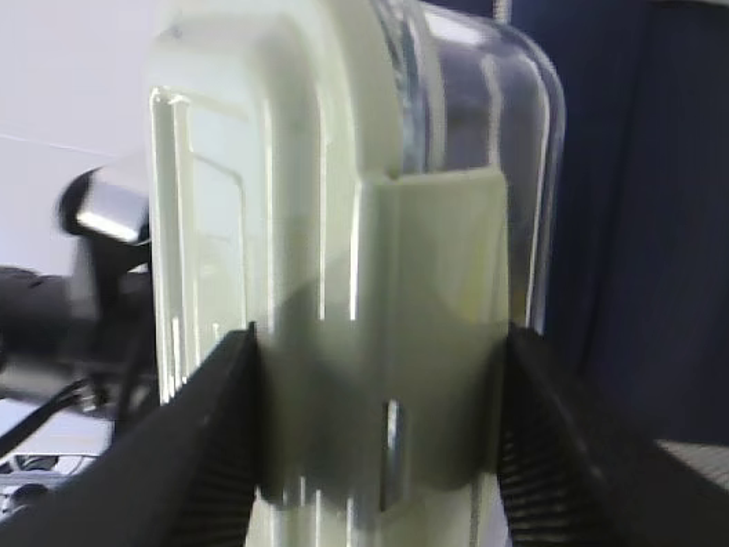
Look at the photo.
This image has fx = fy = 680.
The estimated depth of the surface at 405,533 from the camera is 10.3 cm.
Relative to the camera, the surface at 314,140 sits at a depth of 9.4 cm.
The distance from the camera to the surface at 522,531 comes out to 10.1 cm.
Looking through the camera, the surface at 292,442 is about 10.8 cm away.
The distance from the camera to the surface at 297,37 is 9.4 cm.
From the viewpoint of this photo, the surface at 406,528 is 10.3 cm away.
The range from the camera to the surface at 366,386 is 9.5 cm.
